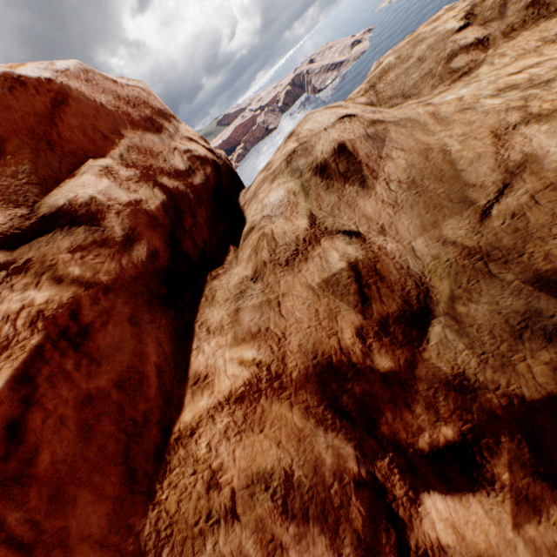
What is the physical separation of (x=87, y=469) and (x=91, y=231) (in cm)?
211

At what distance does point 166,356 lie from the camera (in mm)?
2820

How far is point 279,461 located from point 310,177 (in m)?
3.94

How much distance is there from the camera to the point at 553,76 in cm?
344

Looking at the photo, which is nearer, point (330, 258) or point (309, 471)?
point (309, 471)

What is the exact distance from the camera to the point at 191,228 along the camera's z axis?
3.89m

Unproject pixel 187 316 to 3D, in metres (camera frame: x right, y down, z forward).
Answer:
(-1.05, 0.44, 3.22)

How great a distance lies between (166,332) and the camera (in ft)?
9.52

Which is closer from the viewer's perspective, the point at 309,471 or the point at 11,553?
the point at 11,553

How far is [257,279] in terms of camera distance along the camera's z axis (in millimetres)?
3574

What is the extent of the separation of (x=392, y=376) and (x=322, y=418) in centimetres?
87

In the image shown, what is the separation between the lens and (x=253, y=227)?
14.1 feet

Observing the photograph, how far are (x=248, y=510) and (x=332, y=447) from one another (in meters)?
0.92

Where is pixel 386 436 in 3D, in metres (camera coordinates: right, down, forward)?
(1.09, 1.59, 2.80)

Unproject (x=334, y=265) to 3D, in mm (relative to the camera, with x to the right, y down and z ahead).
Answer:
(700, -157, 3473)

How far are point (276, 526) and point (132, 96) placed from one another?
6004mm

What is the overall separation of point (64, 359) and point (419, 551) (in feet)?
11.0

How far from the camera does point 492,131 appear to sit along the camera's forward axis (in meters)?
3.46

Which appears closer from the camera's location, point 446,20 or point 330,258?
point 330,258

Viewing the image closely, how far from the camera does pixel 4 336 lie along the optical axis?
7.21ft

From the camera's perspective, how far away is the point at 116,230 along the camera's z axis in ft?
9.76

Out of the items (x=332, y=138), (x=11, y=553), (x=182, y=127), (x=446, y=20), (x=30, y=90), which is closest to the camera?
(x=11, y=553)

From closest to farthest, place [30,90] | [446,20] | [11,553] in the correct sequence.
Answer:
1. [11,553]
2. [30,90]
3. [446,20]
